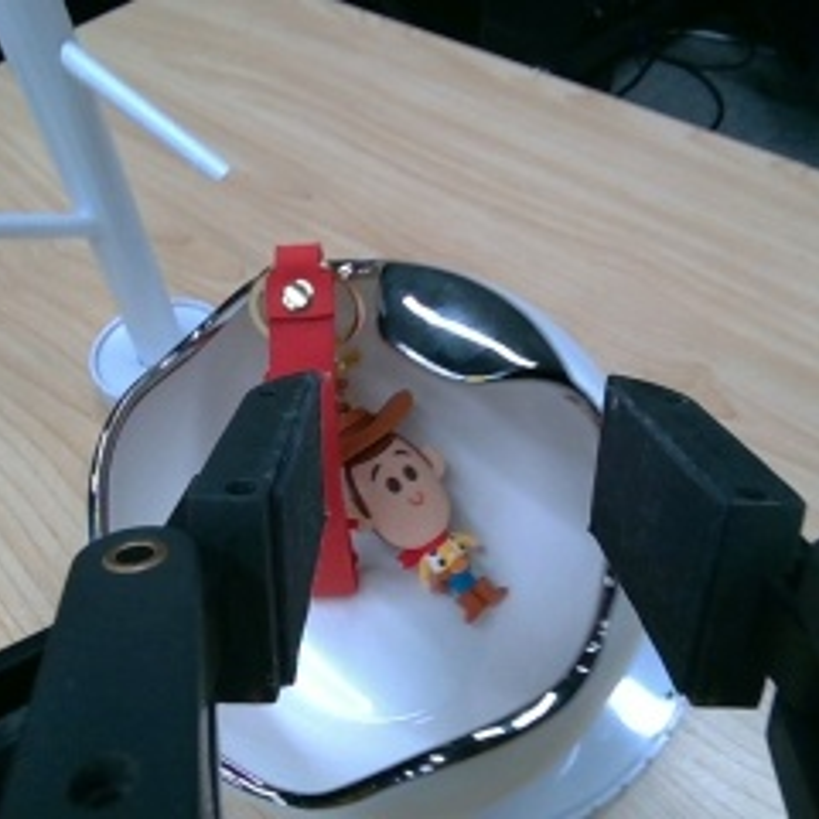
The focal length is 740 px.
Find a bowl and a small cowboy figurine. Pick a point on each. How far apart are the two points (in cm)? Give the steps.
Bowl: at (400, 708), depth ~ 20.6 cm
Small cowboy figurine: at (394, 469), depth ~ 21.5 cm
Gap across the image ~ 6.6 cm
Depth gap = 21.5 - 20.6 = 0.9 cm
Straight-line distance = sqrt(gap across the image**2 + depth gap**2) = sqrt(6.6**2 + 0.9**2) = 6.7 cm
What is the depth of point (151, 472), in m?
0.196
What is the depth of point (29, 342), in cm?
32.9
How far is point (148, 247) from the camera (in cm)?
26.2
